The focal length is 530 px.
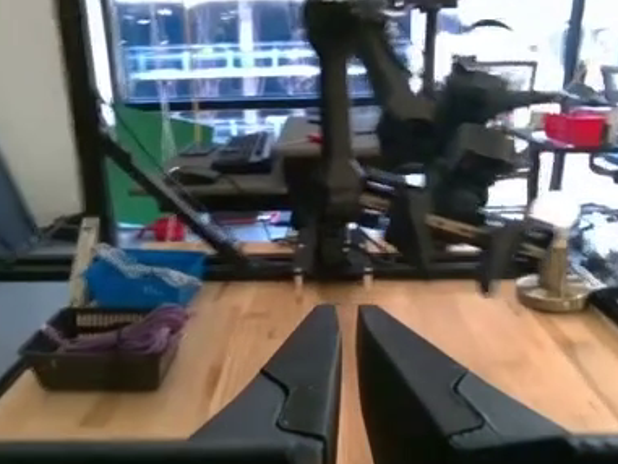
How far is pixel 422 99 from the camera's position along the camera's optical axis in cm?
59.4

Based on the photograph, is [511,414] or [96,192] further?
[96,192]

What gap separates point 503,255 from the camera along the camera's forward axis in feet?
1.51

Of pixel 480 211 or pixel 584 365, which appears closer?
pixel 480 211

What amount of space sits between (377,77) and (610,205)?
342.5 centimetres

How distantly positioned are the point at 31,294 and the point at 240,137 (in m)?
1.88

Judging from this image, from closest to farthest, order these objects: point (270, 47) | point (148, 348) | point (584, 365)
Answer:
1. point (148, 348)
2. point (584, 365)
3. point (270, 47)

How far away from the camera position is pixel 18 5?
3005 mm

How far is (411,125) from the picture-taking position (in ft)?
1.82

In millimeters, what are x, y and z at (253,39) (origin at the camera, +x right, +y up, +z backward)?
(-367, 1279, -3508)

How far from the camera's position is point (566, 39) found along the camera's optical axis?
338.7 centimetres

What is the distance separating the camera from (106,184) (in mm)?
790

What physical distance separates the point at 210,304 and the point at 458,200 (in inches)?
16.50

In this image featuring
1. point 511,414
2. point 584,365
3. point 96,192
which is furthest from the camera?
point 96,192

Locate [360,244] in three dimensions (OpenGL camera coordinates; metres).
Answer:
(0.085, -0.020, -0.865)

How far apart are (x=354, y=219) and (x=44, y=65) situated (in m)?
2.99

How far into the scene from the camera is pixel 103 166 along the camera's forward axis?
2.562 feet

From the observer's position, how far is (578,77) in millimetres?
2693

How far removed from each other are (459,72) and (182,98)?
3384 millimetres

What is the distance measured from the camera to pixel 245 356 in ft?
2.05

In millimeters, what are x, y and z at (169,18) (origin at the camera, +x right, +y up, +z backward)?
(-930, 1422, -3501)

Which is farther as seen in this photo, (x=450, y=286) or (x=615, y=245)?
(x=615, y=245)

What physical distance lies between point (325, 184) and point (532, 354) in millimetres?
365
